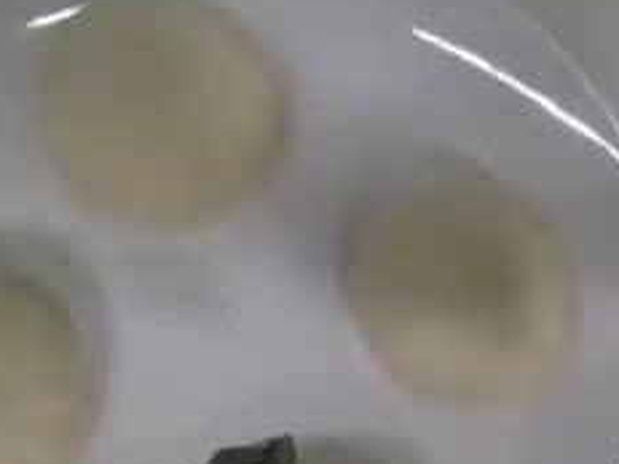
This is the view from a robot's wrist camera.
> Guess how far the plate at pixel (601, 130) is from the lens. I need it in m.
The depth is 0.324 m.
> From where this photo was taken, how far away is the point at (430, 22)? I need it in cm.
Close to 32.7 cm.
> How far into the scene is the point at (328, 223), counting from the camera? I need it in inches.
I'd estimate 12.5 in.
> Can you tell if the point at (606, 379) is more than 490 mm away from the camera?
no
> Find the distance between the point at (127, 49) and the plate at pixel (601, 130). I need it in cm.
About 17.3 cm.
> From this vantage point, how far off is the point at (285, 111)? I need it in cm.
Roughly 32.4 cm.
